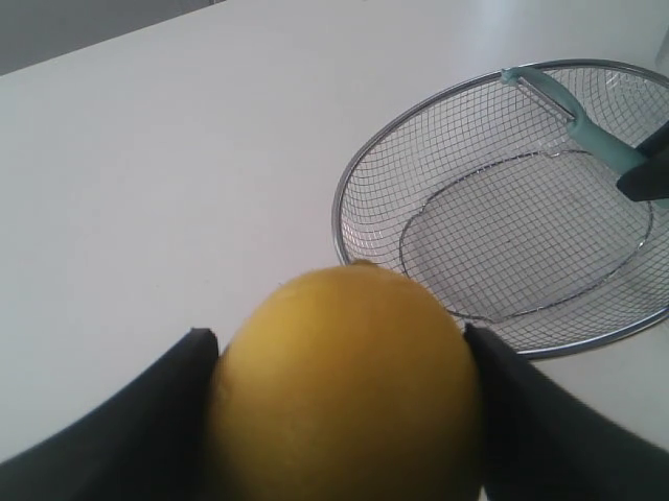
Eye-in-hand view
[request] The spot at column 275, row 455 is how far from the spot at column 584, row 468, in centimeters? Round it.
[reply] 5 cm
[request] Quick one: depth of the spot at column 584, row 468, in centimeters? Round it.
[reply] 7 cm
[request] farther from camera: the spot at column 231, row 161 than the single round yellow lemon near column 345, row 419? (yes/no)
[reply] yes
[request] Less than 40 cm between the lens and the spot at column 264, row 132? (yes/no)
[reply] no
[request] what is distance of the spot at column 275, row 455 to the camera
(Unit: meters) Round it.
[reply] 0.08 m
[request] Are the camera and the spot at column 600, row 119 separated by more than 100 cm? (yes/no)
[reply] no
